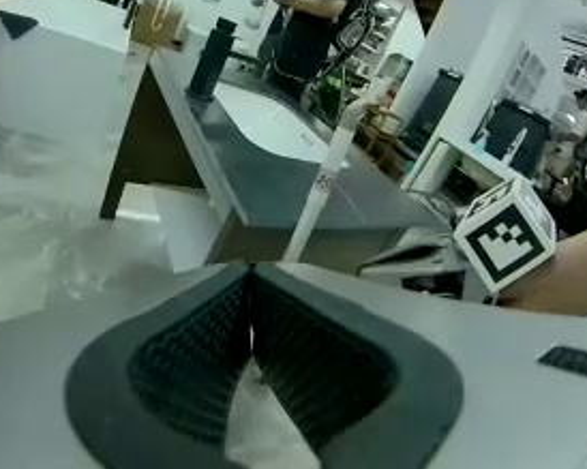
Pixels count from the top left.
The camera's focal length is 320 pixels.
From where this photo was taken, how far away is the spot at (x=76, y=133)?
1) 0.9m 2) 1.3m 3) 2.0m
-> 2
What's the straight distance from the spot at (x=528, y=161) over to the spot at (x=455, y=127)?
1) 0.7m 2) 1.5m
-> 1
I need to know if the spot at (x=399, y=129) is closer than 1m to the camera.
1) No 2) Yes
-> 1
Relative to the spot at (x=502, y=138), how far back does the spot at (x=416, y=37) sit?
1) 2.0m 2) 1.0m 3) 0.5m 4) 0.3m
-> 1
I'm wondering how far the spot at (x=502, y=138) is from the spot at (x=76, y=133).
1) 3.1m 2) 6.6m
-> 1
